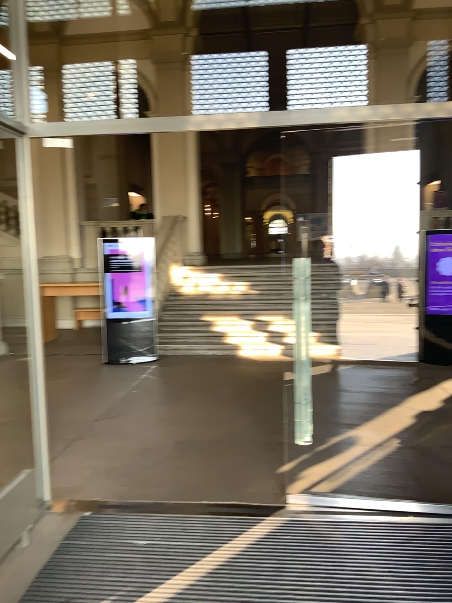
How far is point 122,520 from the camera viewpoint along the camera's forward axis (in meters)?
2.94

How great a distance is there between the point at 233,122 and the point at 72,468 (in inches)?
104

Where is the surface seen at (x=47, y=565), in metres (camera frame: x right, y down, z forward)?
(-0.90, 1.37, 2.54)

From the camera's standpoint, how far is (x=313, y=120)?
8.96 ft

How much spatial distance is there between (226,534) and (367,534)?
78 cm

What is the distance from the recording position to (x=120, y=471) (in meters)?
3.60

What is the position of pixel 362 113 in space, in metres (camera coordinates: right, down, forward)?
(0.75, -0.99, 2.74)

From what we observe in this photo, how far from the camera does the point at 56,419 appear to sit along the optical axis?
4.66 metres

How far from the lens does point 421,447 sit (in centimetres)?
388

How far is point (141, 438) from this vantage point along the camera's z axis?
4223 millimetres

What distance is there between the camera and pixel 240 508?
305 centimetres

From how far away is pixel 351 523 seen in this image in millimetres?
2857

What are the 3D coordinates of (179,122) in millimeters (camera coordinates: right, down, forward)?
(-275, -1029, 2990)

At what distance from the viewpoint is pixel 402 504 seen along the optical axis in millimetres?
3020

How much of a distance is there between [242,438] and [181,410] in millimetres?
976

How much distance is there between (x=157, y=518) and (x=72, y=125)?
2.38 metres

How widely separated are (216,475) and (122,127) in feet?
7.81
